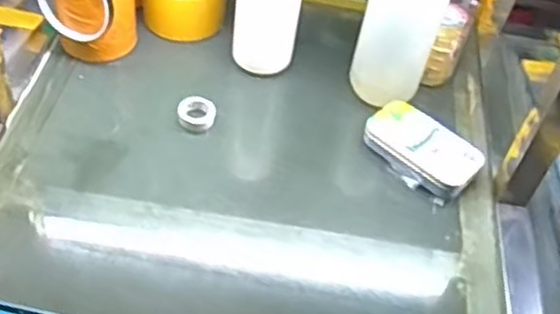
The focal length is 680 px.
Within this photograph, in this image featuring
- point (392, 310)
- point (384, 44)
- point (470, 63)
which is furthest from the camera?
point (470, 63)

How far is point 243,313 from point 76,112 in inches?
10.93

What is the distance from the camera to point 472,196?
0.66 meters

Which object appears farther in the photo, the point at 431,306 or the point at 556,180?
the point at 556,180

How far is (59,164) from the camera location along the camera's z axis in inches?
24.56

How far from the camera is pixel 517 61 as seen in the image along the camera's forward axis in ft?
2.60

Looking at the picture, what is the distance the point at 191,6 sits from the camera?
28.53 inches

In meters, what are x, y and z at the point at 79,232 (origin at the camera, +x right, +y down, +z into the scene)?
(-0.241, 0.090, 0.808)

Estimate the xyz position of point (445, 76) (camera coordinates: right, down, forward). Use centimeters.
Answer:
(17.6, -8.6, 73.5)

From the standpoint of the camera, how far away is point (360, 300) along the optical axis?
56.6cm

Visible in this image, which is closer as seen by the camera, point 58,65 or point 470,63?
point 58,65

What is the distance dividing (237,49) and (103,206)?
0.23 m

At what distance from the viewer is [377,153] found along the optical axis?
67.3 cm

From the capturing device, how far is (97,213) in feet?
1.98

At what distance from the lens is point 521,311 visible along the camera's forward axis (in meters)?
0.59

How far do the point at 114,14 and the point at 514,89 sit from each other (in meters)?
0.45

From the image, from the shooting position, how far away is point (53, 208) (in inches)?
23.79

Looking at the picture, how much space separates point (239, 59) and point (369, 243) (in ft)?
0.80

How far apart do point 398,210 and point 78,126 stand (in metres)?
0.32

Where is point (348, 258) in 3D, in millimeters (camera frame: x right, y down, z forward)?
(59, 88, 598)

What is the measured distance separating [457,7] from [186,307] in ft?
1.29

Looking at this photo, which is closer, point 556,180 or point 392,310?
point 392,310

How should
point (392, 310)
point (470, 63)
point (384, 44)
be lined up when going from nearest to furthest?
point (392, 310) < point (384, 44) < point (470, 63)
